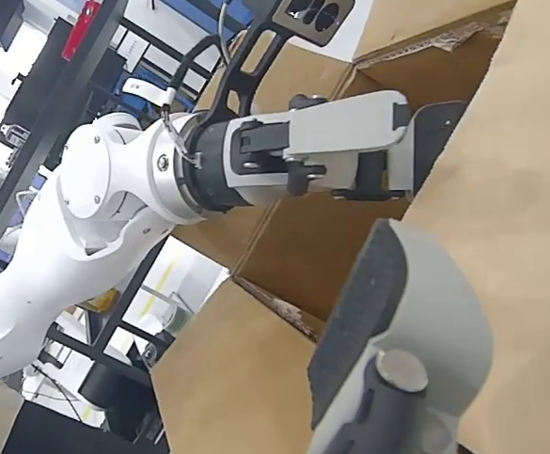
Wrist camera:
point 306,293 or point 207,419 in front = Point 207,419
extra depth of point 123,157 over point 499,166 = 0.055 m
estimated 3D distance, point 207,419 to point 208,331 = 0.096 m
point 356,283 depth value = 0.100 m
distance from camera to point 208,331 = 0.394 m
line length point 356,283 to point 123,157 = 0.244 m
